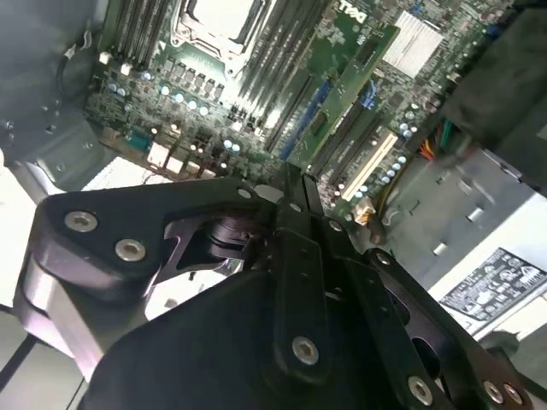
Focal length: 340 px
depth of pixel 239,216
(in m)
0.113 meters.
farther from camera: pixel 461,384 or pixel 222,143?
Pixel 222,143.
farther from camera: the motherboard @ 214,111 or pixel 474,386?
The motherboard @ 214,111.
Which of pixel 190,172 and pixel 55,263 is the camera farther from?
Pixel 190,172.
Does the gap between the lens and pixel 155,126 exceed 0.8 meters?
No.
Distance from the motherboard @ 214,111 to pixel 222,143, in m?
0.035 meters.
